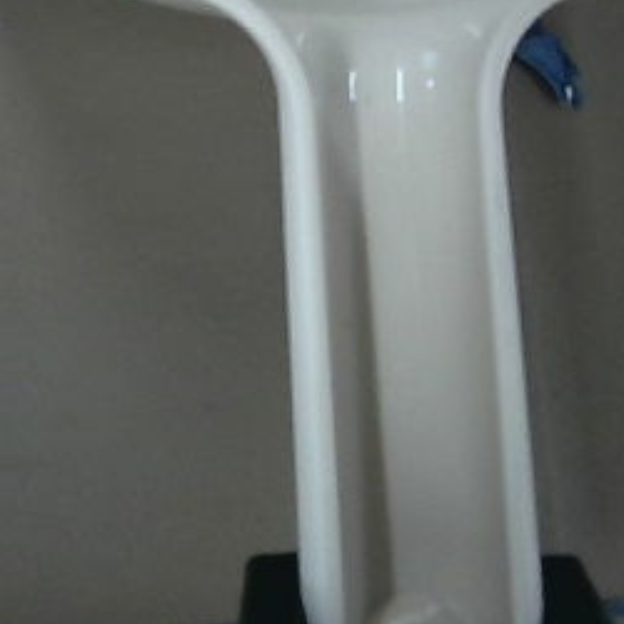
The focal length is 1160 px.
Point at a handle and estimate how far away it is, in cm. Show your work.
Position in the image: (413, 463)
Edges: (296, 421), (526, 408)
Apparent size = sqrt((526 - 296)**2 + (421 - 408)**2) = 230 px
Real size ~ 2.9 cm
Distance = focal length * real size / apparent size = 1160 * 2.9 / 230 = 14.6 cm
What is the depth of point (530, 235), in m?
0.254
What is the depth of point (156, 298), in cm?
24.7
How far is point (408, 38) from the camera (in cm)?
15.7
